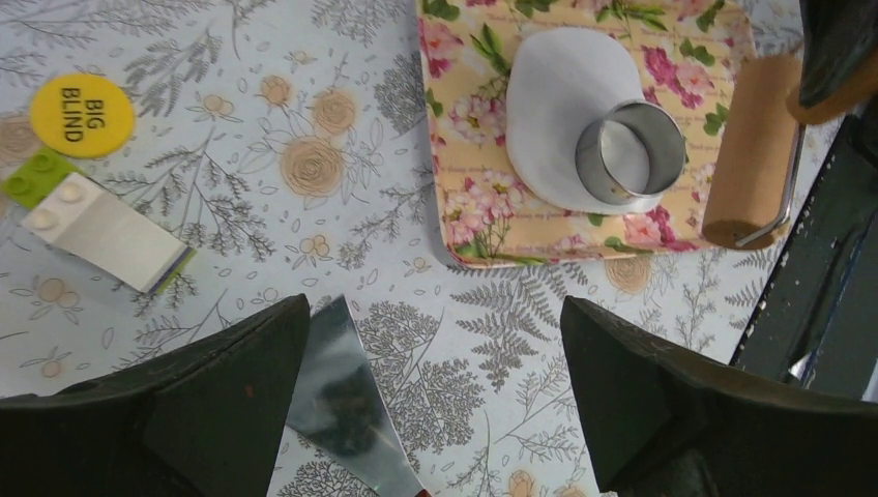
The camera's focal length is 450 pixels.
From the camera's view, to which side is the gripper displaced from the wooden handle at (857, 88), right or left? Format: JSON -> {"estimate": "left"}
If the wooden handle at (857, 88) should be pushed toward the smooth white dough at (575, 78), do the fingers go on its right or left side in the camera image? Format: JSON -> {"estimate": "right"}
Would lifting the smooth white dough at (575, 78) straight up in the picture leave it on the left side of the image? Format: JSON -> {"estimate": "no"}
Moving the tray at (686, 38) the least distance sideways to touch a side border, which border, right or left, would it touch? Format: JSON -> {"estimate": "right"}
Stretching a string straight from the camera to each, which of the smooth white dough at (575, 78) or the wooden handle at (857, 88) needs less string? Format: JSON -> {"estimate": "the wooden handle"}
